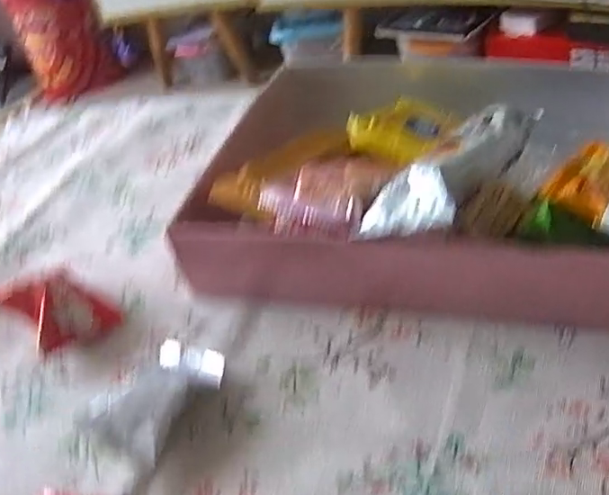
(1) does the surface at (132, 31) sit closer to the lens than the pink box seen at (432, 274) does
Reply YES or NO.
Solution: NO.
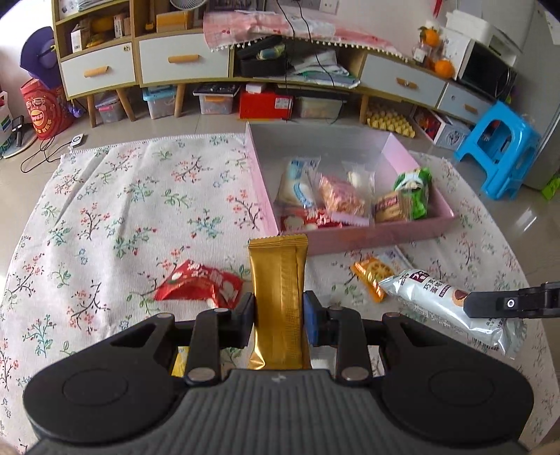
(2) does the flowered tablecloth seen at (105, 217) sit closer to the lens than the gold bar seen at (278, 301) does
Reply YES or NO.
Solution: NO.
